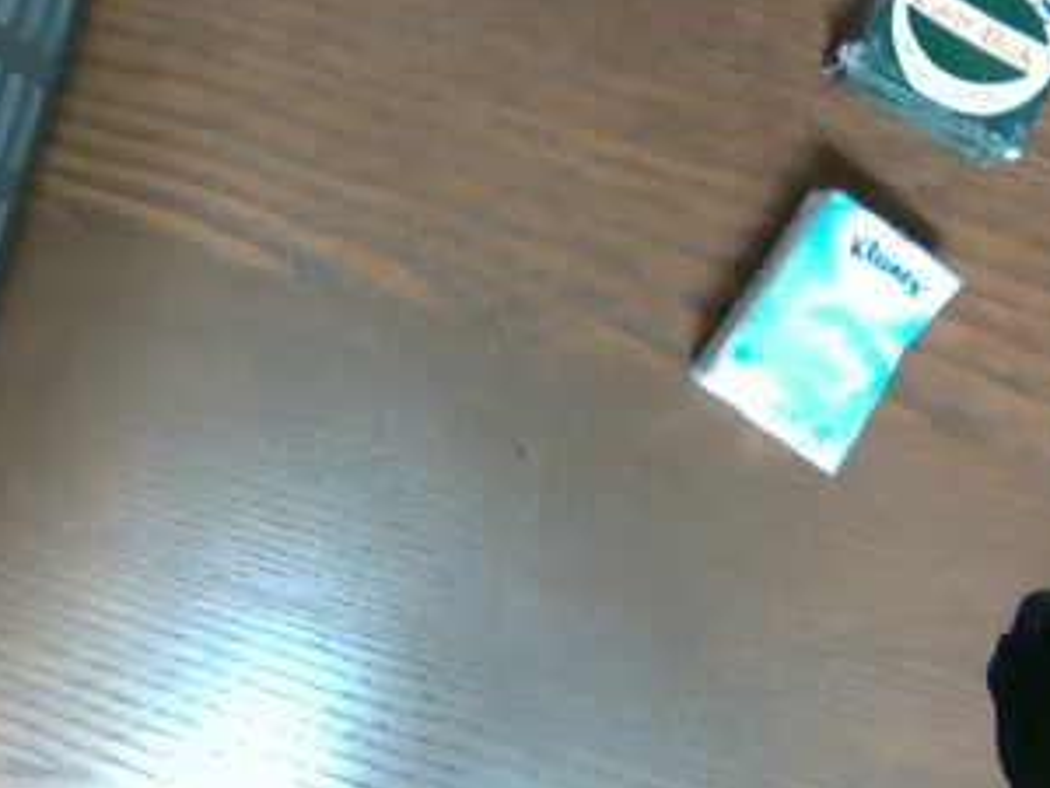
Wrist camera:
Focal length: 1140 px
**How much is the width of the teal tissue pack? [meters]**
0.050

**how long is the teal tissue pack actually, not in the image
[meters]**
0.074

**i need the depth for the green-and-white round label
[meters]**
0.359

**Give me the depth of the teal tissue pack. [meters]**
0.348

